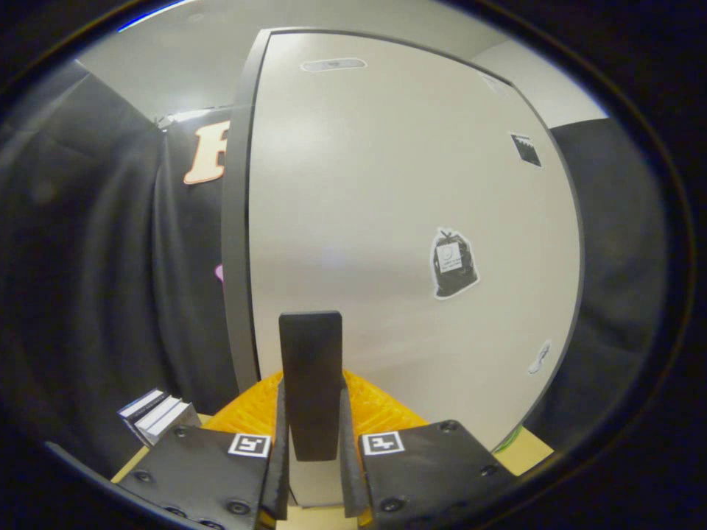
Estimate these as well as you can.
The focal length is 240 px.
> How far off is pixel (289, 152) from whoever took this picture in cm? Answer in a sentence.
Relative to the camera, pixel (289, 152) sits at a depth of 12.2 cm.
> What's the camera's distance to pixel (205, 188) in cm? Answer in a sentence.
The z-distance from the camera to pixel (205, 188) is 63.6 cm.
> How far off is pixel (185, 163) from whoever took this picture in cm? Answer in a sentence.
The depth of pixel (185, 163) is 62.9 cm.
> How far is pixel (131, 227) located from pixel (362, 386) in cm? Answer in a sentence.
From pixel (131, 227) to pixel (362, 386) it is 84.5 cm.
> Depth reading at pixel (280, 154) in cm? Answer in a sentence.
Pixel (280, 154) lies at roughly 12.1 cm from the camera.
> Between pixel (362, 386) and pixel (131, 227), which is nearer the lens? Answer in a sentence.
Depth-wise, of pixel (131, 227) and pixel (362, 386), the nearer is pixel (362, 386).
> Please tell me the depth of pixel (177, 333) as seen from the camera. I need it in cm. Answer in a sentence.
Seen from the camera, pixel (177, 333) lies at a depth of 59.1 cm.
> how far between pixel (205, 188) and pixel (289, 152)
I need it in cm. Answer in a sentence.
Taking depth into account, pixel (205, 188) and pixel (289, 152) are 70.4 cm apart.
